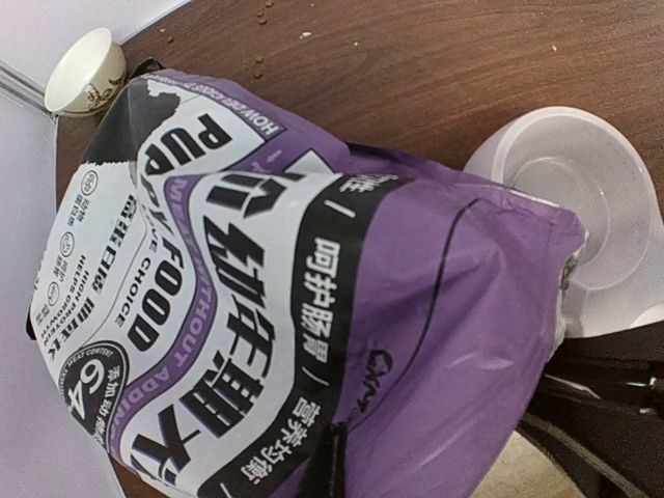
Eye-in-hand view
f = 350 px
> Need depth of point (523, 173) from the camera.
Around 23.8 cm.
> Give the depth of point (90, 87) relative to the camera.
Around 28.0 cm.
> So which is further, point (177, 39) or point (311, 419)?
Point (177, 39).
